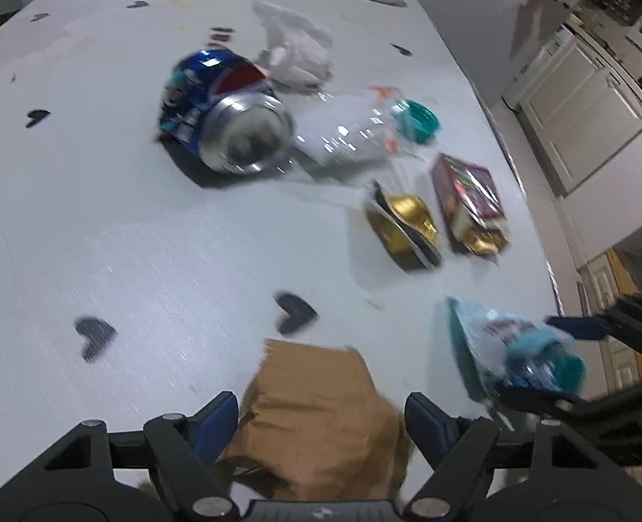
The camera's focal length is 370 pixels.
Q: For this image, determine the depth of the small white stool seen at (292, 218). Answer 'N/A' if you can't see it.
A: N/A
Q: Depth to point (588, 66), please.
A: around 159.0 centimeters
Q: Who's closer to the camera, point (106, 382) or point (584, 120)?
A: point (106, 382)
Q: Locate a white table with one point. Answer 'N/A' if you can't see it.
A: (74, 229)
